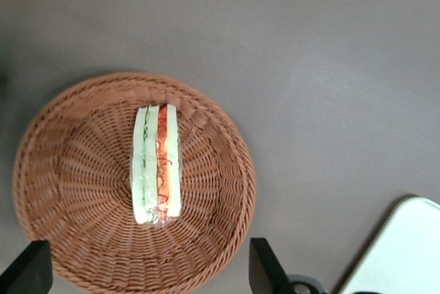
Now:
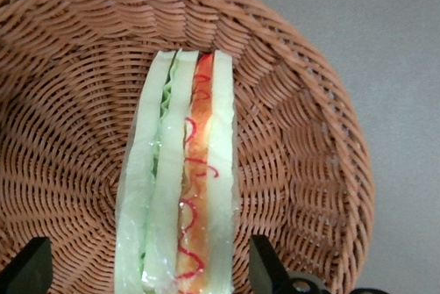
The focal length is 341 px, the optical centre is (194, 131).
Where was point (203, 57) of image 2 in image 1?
[162, 108]
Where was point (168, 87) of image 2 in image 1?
[146, 126]
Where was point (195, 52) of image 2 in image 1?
[158, 106]
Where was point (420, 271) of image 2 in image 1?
[301, 206]
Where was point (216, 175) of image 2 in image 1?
[171, 163]
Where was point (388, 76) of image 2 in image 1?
[261, 103]
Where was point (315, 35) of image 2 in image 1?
[219, 87]
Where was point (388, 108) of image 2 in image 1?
[265, 119]
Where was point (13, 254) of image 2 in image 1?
[73, 228]
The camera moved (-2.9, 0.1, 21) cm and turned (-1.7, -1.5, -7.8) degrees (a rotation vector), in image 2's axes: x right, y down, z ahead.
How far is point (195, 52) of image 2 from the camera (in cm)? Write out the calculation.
Same point in image 1: (158, 106)
Lens distortion: small
With the camera's turn undone = (158, 106) rotated by (1.7, 1.5, 7.8) degrees = (171, 92)
Shift in y = 92 - 52 = 40 px
Pixels from centre = 92 - 131 = -39 px
Depth = (focal length * move down - pixels from centre * move ahead) / shift = (341 * 0.1 - (-39) * 21) / 40 = (34.1 - (-819)) / 40 = 853.1 / 40 = 21.3 cm
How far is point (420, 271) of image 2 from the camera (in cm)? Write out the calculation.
Same point in image 1: (301, 206)
Lens distortion: small
With the camera's turn undone = (301, 206) rotated by (1.7, 1.5, 7.8) degrees = (300, 210)
Shift in x = 300 - 420 = -120 px
Pixels from centre = 300 - 194 = 106 px
Depth = (focal length * move right - pixels from centre * move ahead) / shift = (341 * (-2.9) - 106 * 21) / (-120) = (-988.9 - 2226) / (-120) = -3214.9 / (-120) = 26.8 cm
